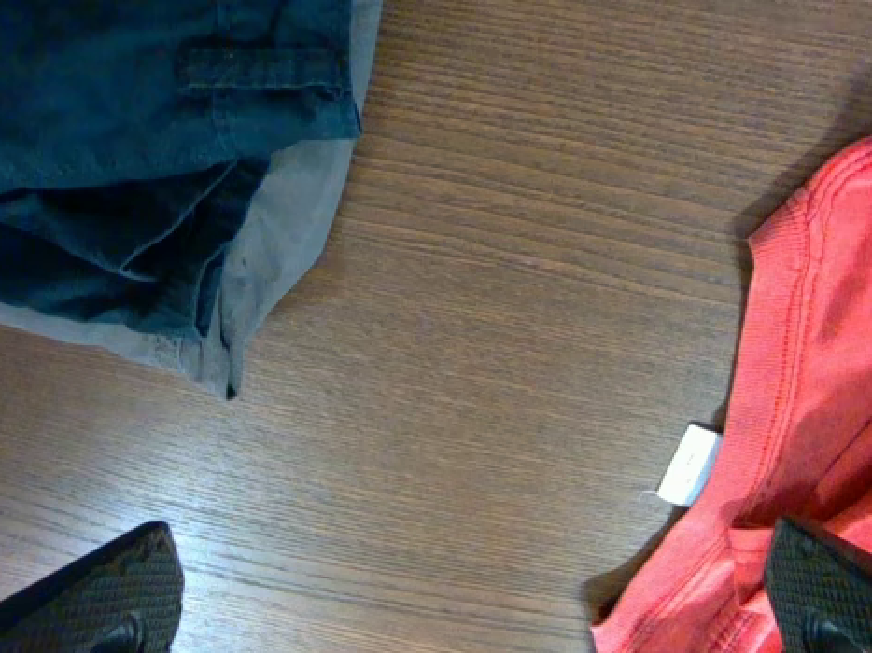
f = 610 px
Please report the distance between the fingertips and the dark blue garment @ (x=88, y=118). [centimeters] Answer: 16.4
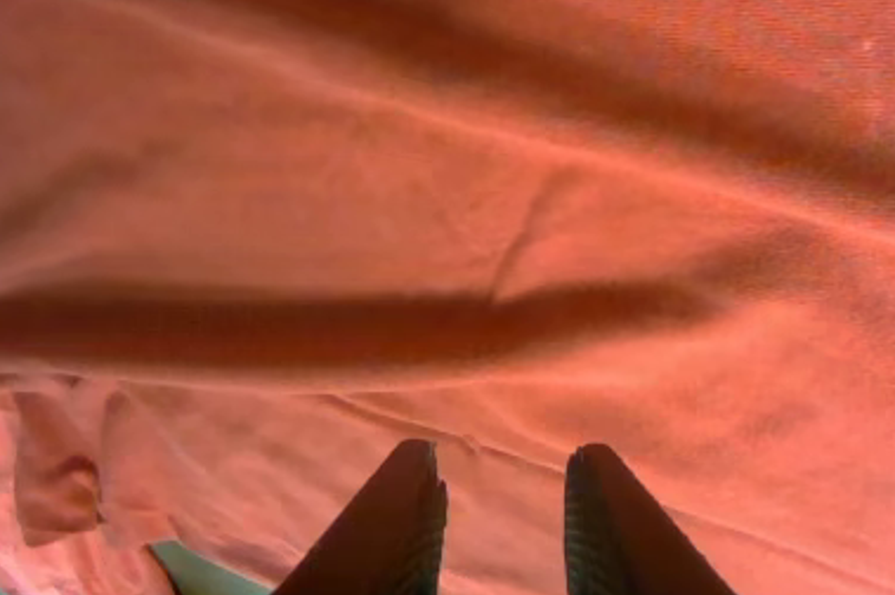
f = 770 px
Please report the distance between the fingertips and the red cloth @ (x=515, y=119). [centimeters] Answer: 9.3
